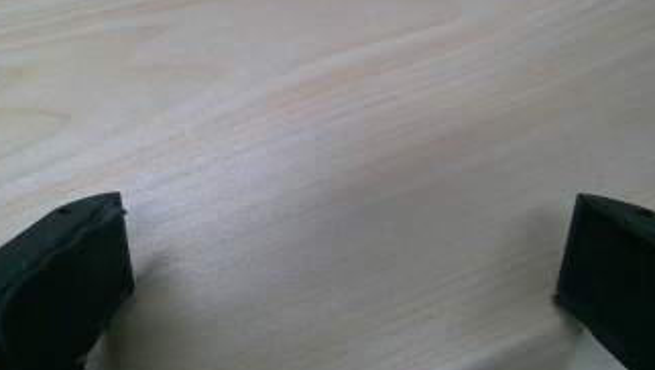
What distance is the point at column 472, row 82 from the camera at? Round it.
approx. 0.13m
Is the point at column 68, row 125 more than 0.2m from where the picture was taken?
no
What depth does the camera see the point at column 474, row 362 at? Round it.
approx. 0.10m
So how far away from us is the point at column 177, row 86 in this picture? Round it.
approx. 0.12m
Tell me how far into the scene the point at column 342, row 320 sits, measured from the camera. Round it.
approx. 0.10m
